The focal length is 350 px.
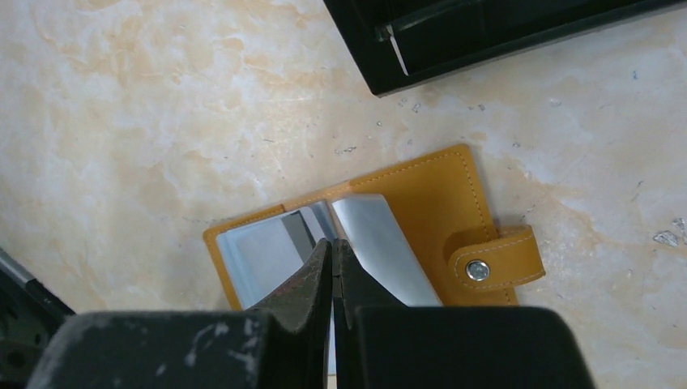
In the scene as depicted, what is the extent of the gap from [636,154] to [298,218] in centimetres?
15.0

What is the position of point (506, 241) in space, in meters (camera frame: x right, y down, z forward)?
(0.069, 0.019, 0.147)

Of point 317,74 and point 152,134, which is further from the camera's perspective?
point 152,134

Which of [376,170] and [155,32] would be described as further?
[155,32]

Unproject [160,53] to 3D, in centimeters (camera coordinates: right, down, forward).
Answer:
(-11.0, -8.6, 20.8)

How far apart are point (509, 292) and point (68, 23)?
312 millimetres

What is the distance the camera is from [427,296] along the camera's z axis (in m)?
0.160

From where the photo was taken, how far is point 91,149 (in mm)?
243

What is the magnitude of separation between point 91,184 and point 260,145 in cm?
14.6

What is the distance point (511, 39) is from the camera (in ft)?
0.382

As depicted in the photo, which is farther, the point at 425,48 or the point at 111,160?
the point at 111,160

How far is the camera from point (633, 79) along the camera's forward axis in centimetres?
13.4

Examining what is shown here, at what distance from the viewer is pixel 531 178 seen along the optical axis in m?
0.152

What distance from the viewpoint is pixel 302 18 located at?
17.4cm

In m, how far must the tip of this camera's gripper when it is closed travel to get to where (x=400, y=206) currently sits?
0.043

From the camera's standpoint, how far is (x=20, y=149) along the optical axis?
270 millimetres

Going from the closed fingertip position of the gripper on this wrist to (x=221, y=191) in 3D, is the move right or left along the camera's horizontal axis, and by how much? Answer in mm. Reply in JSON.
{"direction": "left", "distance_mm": 70}

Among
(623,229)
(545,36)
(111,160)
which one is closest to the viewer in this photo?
(545,36)

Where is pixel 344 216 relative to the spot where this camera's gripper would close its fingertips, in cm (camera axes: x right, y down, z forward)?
(0.4, -1.1, 1.1)

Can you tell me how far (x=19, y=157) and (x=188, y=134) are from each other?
0.173 metres

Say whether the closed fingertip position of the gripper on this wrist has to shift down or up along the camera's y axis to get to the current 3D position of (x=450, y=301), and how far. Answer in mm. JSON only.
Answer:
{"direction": "down", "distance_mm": 31}

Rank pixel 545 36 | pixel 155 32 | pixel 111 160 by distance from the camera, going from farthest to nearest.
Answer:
pixel 111 160 → pixel 155 32 → pixel 545 36

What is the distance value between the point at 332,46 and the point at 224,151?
0.086 meters

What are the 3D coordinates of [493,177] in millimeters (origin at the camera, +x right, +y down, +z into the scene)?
(67, -9, 157)

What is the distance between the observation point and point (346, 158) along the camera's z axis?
0.180 meters

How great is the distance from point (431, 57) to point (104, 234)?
10.06 inches

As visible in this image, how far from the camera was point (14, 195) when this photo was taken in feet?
0.932
